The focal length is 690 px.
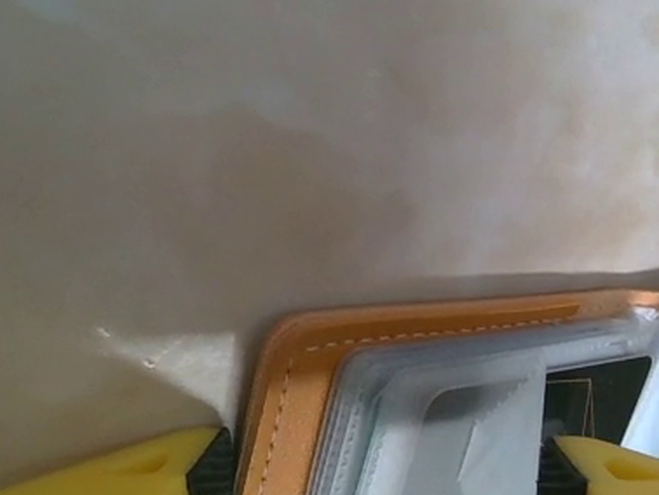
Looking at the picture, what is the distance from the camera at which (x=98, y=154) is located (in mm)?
72

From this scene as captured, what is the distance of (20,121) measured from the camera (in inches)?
2.63

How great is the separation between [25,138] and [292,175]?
2.9 centimetres

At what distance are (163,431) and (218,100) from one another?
4.3 centimetres

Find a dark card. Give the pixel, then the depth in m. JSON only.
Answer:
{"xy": [598, 394], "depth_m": 0.122}

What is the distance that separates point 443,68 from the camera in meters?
0.087

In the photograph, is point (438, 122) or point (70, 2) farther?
point (438, 122)

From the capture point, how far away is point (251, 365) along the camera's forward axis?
9.3 centimetres

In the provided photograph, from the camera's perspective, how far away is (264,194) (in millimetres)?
83

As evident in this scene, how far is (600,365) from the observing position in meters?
0.119

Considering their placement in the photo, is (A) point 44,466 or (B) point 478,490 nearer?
(A) point 44,466

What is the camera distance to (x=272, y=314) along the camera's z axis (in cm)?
9.1

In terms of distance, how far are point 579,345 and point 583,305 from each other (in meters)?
0.010

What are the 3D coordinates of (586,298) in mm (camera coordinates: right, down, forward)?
(47, 9, 122)

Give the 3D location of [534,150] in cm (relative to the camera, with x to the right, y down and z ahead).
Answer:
(3.1, -1.5, 10.2)

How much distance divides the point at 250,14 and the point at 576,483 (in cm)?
6.4

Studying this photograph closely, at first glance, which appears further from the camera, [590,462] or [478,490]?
[478,490]

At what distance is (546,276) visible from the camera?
116mm
